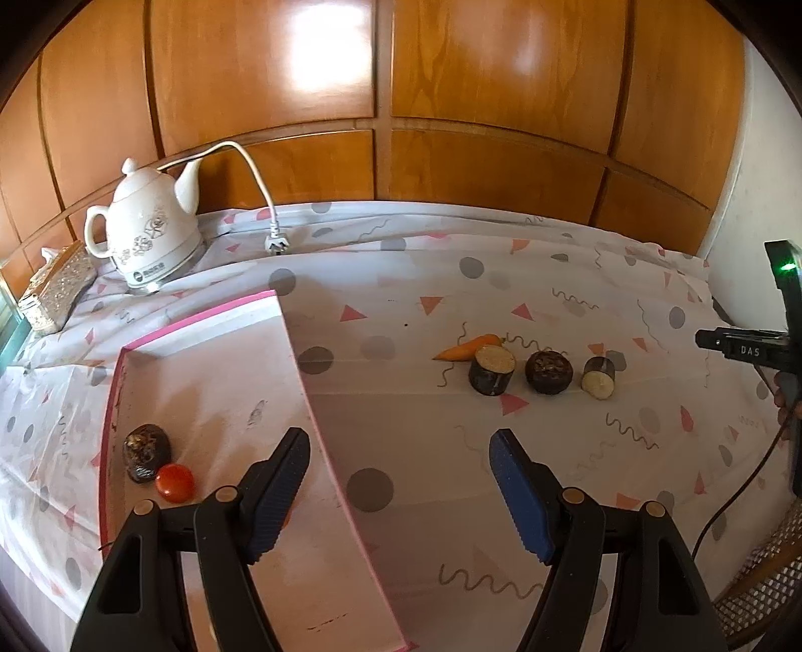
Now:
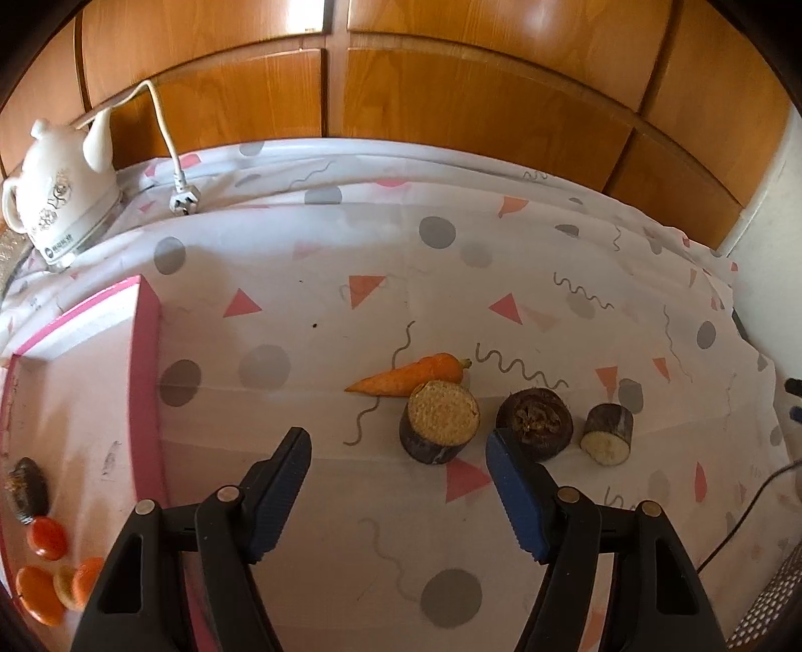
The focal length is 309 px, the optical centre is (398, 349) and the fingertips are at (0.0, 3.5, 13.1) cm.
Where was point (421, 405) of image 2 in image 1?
[482, 355]
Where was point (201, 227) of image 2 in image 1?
[306, 262]
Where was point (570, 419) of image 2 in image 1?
[570, 364]
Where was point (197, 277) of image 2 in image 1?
[309, 296]
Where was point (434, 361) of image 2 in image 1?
[484, 338]
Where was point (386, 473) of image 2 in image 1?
[465, 400]
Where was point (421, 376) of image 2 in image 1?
[478, 345]
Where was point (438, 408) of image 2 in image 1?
[492, 356]
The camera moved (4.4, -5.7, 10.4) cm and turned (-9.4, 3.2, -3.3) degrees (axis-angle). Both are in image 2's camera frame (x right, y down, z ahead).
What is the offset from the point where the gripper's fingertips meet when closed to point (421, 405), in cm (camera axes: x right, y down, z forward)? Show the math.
Same point in image 1: (482, 355)
Lens distortion: small
Corrected for the turn = (482, 355) rotated by (9.4, -3.2, 3.3) degrees = (465, 309)
Shift in y = 309 - 405 = -96 px
Pixels from centre = 309 - 349 = -40 px
Depth = (focal length * move down - pixels from centre * move ahead) / shift = (309 * (-5.7) - (-40) * 10.4) / (-96) = (-1761.3 - (-416)) / (-96) = -1345.3 / (-96) = 14.0 cm
Right of the camera = (x - centre x) * depth / focal length = (421 - 398) * 14.0 / 309 = 1.0 cm
Down from the camera = (y - centre y) * depth / focal length = (405 - 349) * 14.0 / 309 = 2.5 cm
Offset = (right, down, depth) - fingertips = (1.0, 2.5, 14.0) - (0.0, 3.5, 13.1) = (1.0, -1.0, 0.9) cm
Between the fingers? maybe
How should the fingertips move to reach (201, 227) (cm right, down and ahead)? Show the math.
Same point in image 1: (306, 262)
Lens distortion: too large to triangulate
Depth by eye ~ 19.3 cm
Right of the camera ~ -15.5 cm
Down from the camera ~ -9.6 cm
Offset = (right, down, depth) - fingertips = (-15.5, -9.6, 19.3) - (0.0, 3.5, 13.1) = (-15.5, -13.1, 6.2) cm
Between the fingers? no
